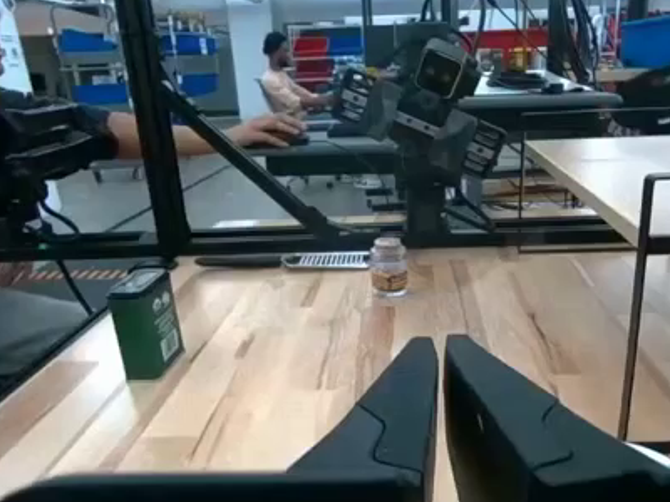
What's the length of the vector from the spot at pixel column 438, row 477 to the spot at pixel column 186, row 412, in m?
Answer: 0.202m.
I'd like the distance from the camera to the spot at pixel column 588, row 81. Answer in m.
Answer: 1.351m.
The spot at pixel column 438, row 477 — depth, in m?
Answer: 0.332m.
Range to the spot at pixel column 302, row 399, in m?
Answer: 0.431m.
What's nearer the camera in this picture, the spot at pixel column 548, row 46 or the spot at pixel column 25, row 4?
Answer: The spot at pixel column 548, row 46.
the depth at the spot at pixel column 262, row 348, in m?
Answer: 0.518m.
Find the distance between the spot at pixel column 186, row 412 and the camera. Answer in m.
Answer: 0.427m.
